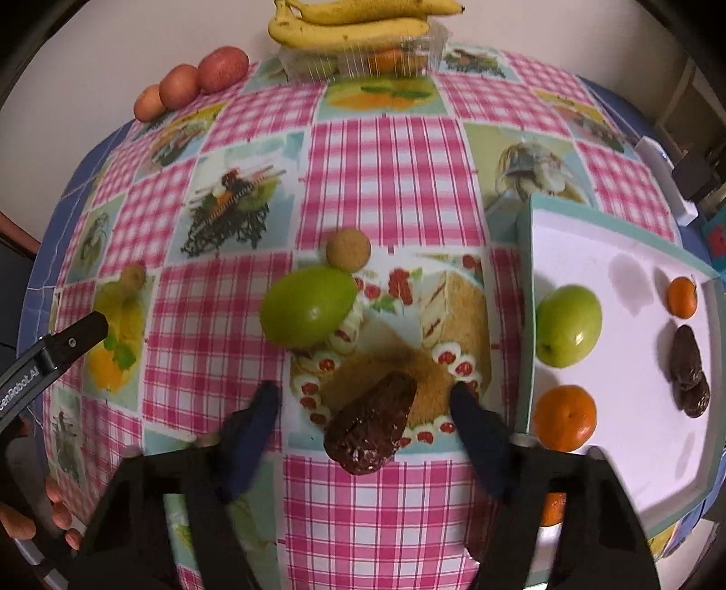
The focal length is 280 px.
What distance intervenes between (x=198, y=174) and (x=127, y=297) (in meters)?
0.128

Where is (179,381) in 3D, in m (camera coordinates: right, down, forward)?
(-0.122, 0.047, 0.154)

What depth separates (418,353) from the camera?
0.144 meters

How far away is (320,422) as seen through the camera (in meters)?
0.139

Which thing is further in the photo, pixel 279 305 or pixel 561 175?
pixel 561 175

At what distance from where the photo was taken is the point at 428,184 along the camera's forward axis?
6.70 inches

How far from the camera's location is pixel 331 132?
18.9cm

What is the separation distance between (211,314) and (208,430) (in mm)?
75

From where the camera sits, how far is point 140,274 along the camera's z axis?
0.567 feet

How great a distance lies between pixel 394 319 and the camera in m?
0.150

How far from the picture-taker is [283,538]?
0.393 ft

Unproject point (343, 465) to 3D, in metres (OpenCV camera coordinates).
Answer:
(-0.008, 0.068, 0.111)

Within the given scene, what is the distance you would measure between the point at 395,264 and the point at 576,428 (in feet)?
0.434

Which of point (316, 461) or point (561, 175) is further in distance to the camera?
point (561, 175)

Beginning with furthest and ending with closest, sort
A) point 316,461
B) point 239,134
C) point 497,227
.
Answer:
1. point 239,134
2. point 497,227
3. point 316,461

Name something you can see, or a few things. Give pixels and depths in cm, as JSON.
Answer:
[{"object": "dark wrinkled date", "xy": [370, 424], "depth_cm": 11.1}, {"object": "small tan round fruit", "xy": [348, 248], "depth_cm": 14.2}, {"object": "green fruit", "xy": [308, 312], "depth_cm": 12.4}]

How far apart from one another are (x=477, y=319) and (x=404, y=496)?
0.104 metres

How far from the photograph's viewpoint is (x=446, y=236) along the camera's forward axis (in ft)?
0.522
